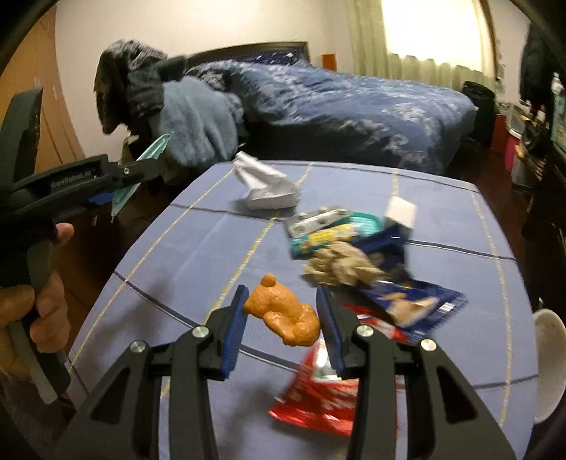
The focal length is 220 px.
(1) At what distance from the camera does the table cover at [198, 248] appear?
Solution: approximately 10.7 inches
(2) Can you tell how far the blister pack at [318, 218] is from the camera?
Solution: approximately 10.4 inches
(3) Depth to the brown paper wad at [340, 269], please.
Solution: approximately 6.9 inches
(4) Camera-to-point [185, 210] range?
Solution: approximately 13.6 inches
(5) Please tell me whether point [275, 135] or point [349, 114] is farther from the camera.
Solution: point [275, 135]
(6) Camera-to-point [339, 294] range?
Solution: approximately 7.6 inches
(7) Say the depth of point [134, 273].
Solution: approximately 9.9 inches
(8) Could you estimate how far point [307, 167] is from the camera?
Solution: approximately 15.4 inches
